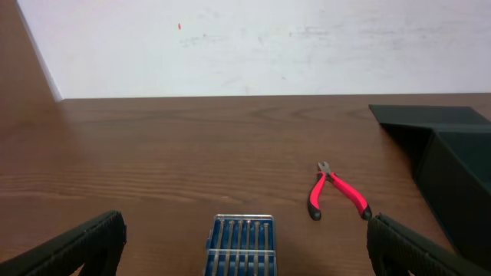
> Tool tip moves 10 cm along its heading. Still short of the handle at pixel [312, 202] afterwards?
Yes
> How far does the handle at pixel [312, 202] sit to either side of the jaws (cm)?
Right: 8.0 cm
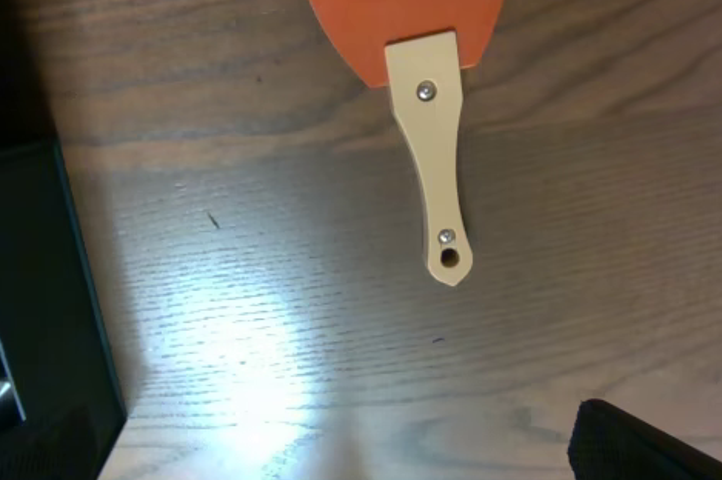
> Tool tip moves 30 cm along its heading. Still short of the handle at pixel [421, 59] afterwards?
No
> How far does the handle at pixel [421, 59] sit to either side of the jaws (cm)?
Right: 4.1 cm
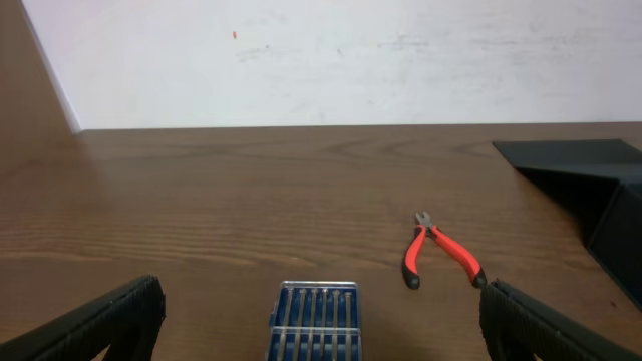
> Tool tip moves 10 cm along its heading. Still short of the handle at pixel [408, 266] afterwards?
Yes
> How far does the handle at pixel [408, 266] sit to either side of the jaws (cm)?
Right: 7.9 cm
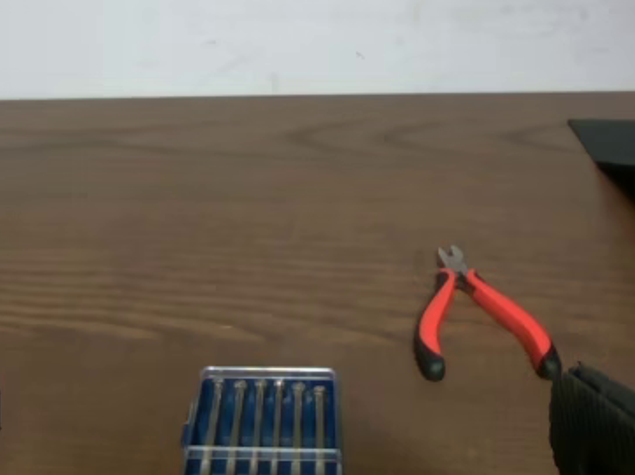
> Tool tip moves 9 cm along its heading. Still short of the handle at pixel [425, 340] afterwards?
Yes
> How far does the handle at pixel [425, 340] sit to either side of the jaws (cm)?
Right: 7.9 cm
